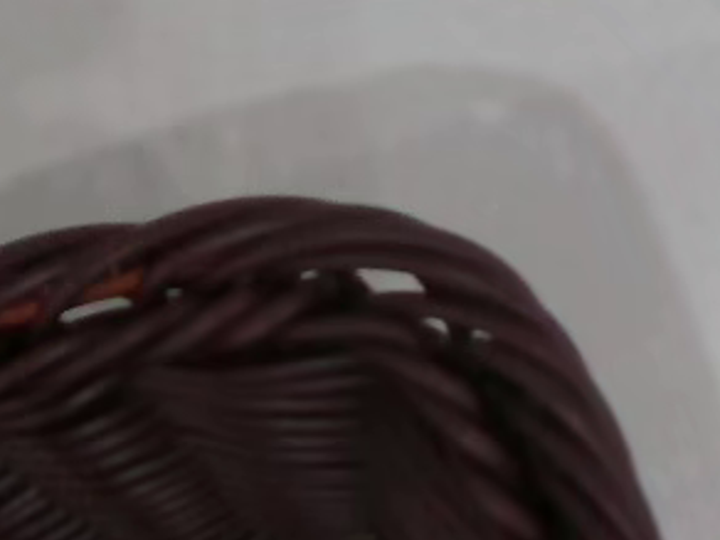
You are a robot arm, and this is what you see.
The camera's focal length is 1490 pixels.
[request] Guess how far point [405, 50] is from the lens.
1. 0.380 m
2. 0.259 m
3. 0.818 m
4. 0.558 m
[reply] 2.
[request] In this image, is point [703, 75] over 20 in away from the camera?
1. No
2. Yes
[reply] 1.
